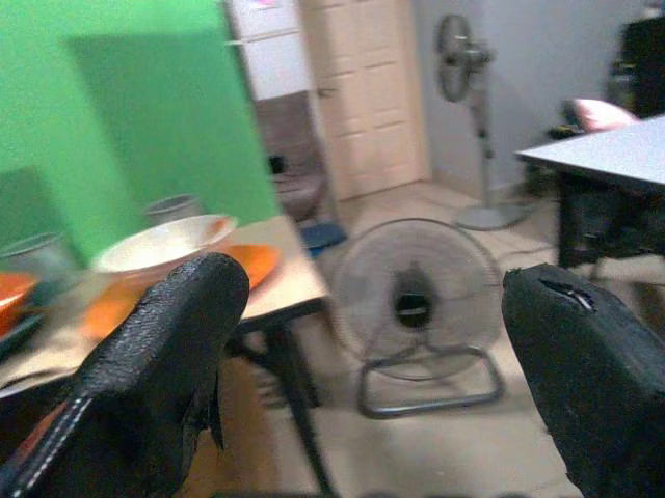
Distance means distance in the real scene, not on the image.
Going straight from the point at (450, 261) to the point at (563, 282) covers 37.9 in.
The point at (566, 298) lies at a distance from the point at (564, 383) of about 0.6 in.
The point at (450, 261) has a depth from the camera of 39.9 in.
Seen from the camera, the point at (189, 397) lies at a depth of 2.8 in.
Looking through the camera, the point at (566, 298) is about 3.0 in away.
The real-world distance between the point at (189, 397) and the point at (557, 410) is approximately 2.6 in.
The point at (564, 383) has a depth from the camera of 2.9 in.
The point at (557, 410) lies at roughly 3.0 in from the camera.
